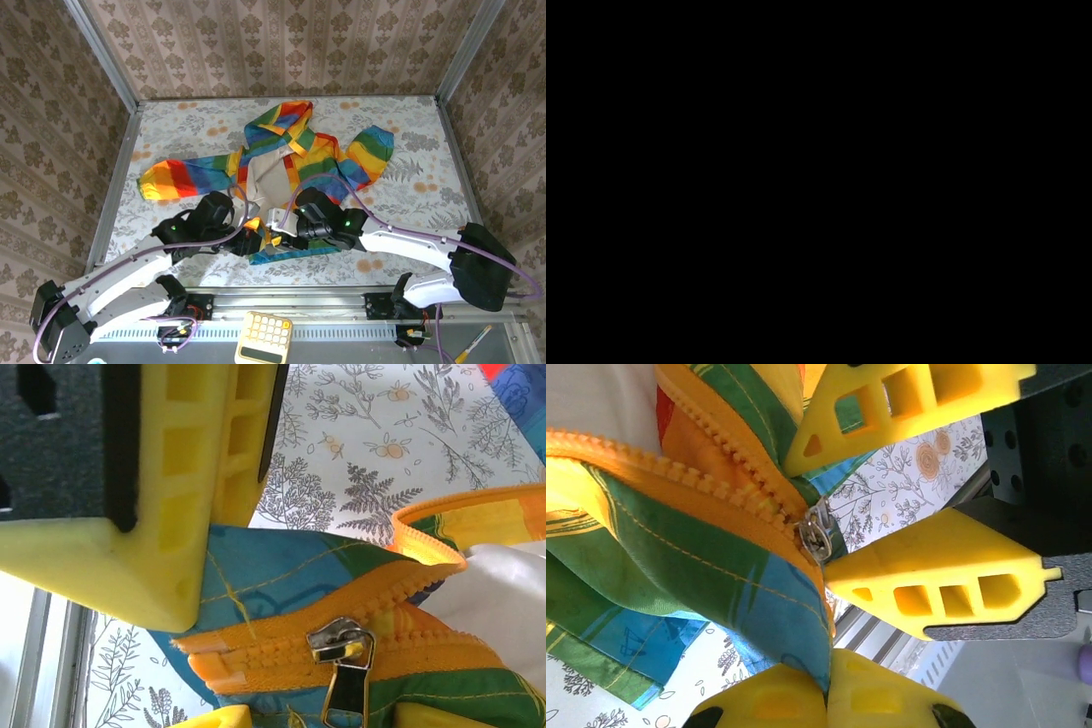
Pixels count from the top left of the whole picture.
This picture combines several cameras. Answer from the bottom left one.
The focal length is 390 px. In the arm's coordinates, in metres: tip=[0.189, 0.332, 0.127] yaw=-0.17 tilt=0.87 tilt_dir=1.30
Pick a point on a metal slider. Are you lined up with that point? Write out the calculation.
Metal slider: at (341, 641)
Where the gripper would land if lowered vertically: (322, 722)
Error right in the image ≈ 0.001 m
Error up in the image ≈ 0.014 m
Image right, in the arm's axes = (cos(yaw), sin(yaw)) = (cos(-0.17), sin(-0.17)) = (0.986, -0.169)
Image up, in the arm's axes = (-sin(yaw), cos(yaw)) = (0.169, 0.986)
Move = error right · image right + error up · image up = 0.001 · (0.986, -0.169) + 0.014 · (0.169, 0.986) = (0.003, 0.014) m
Target = tip + move = (0.189, 0.332) + (0.003, 0.014) = (0.192, 0.346) m
Distance to move = √(0.003² + 0.014²) = 0.014 m
Lined up (within 0.02 m)? 0.014 < 0.02, so yes
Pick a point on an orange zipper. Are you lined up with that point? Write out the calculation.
Orange zipper: at (275, 646)
Where the gripper would land if lowered vertically: (322, 722)
Error right in the image ≈ -0.013 m
Error up in the image ≈ 0.014 m
Image right, in the arm's axes = (cos(yaw), sin(yaw)) = (cos(-0.17), sin(-0.17)) = (0.986, -0.169)
Image up, in the arm's axes = (-sin(yaw), cos(yaw)) = (0.169, 0.986)
Move = error right · image right + error up · image up = -0.013 · (0.986, -0.169) + 0.014 · (0.169, 0.986) = (-0.010, 0.016) m
Target = tip + move = (0.189, 0.332) + (-0.010, 0.016) = (0.179, 0.348) m
Distance to move = √((-0.010)² + 0.016²) = 0.019 m
Lined up (within 0.02 m)? 0.019 < 0.02, so yes
